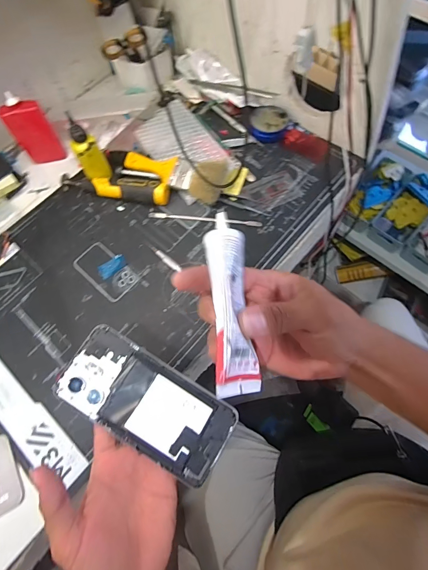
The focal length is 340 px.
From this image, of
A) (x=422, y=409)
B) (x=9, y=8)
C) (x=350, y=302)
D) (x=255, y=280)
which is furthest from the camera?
(x=350, y=302)

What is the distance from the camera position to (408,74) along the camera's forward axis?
776mm

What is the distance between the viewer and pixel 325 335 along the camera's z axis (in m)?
0.250

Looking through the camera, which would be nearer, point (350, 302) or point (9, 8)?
point (9, 8)

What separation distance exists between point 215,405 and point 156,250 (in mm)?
228

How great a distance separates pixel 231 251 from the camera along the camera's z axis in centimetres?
23.5

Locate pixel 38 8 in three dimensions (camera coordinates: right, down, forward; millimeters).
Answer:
(-263, -417, 479)

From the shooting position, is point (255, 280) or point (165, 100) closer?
point (255, 280)

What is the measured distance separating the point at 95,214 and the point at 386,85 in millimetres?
425

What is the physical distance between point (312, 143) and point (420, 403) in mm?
394

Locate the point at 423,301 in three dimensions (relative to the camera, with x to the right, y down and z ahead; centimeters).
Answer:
(67.8, 4.7, 110.1)

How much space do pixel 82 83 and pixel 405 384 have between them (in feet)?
2.183

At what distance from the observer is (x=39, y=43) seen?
1.659 feet

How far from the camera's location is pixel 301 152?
1.696ft

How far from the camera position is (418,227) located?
0.931 metres

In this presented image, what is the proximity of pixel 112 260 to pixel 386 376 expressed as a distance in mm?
353

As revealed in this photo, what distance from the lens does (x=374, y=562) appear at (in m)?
0.279

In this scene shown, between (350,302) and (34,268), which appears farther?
(350,302)

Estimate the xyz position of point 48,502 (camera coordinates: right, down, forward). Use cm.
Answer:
(-12.6, 16.4, 26.8)

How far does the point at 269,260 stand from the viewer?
1.494 ft

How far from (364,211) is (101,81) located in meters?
0.738

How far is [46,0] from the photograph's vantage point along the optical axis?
18.85 inches

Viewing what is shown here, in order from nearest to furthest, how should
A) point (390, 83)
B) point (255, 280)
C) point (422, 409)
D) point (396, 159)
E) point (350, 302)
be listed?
point (255, 280) → point (422, 409) → point (390, 83) → point (396, 159) → point (350, 302)
